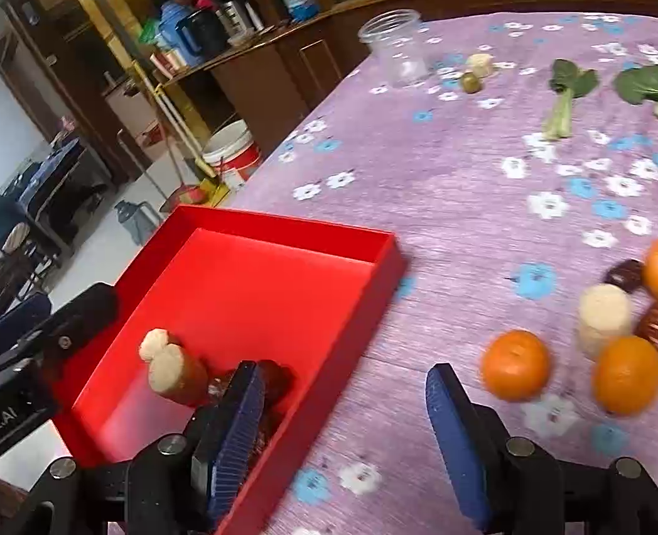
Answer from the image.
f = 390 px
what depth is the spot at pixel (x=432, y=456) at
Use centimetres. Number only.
16.5

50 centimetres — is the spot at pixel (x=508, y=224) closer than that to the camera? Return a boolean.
true

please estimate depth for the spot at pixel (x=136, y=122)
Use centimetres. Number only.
370.5

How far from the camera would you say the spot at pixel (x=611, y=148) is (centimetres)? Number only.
23.2

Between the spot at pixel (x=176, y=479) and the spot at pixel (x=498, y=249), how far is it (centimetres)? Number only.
21.8

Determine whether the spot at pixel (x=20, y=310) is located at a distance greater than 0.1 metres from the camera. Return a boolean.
true

